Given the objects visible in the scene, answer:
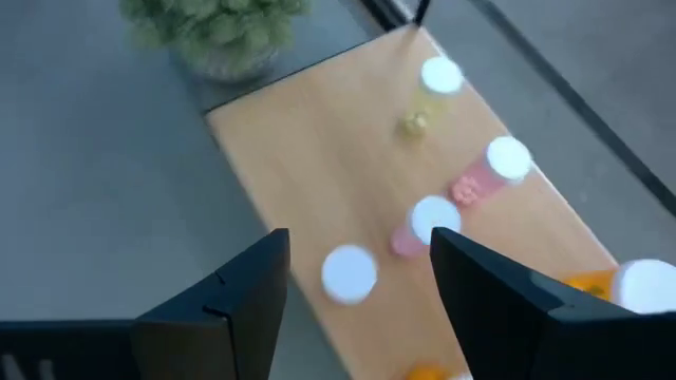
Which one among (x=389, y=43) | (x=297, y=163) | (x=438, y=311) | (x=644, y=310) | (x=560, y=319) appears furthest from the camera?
(x=389, y=43)

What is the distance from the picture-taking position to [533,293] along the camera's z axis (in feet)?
0.21

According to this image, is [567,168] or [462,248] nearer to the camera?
[462,248]

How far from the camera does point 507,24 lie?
1059 mm

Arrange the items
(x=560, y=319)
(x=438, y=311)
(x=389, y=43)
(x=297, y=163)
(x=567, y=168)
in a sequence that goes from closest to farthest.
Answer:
(x=560, y=319), (x=438, y=311), (x=297, y=163), (x=389, y=43), (x=567, y=168)

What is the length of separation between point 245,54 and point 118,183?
5.80 inches

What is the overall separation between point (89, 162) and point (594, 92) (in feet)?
4.09

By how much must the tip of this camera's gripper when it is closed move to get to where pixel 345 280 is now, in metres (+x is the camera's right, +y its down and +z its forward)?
(-0.005, 0.024, 0.053)

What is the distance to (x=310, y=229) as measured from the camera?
0.760 ft

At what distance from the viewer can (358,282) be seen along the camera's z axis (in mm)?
162

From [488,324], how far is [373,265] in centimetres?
9.0

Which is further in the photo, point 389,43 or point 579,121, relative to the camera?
point 579,121

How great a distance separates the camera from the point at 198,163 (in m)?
0.29

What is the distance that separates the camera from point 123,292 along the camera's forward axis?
0.818 ft

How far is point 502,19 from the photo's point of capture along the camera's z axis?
3.486 feet

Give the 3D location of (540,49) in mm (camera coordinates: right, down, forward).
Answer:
(633, -435, 1037)

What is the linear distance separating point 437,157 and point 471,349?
18.9 centimetres

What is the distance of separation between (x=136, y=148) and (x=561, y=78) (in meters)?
1.15

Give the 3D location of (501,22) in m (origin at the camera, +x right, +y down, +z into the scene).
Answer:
(0.523, -0.526, 1.058)

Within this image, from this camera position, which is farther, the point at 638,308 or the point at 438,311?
the point at 438,311

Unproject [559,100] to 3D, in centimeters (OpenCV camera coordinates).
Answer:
(65.2, -26.1, 97.9)

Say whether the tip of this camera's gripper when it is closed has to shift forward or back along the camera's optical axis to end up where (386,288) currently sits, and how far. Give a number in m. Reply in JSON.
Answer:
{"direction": "forward", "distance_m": 0.113}

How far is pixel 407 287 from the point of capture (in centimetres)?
22.3

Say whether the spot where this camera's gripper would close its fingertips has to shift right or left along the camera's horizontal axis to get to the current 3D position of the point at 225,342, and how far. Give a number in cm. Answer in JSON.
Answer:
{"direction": "left", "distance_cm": 2.8}

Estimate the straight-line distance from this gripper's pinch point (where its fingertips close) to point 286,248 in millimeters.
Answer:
29

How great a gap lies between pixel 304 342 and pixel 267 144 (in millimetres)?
148

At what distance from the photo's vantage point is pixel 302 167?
0.25 meters
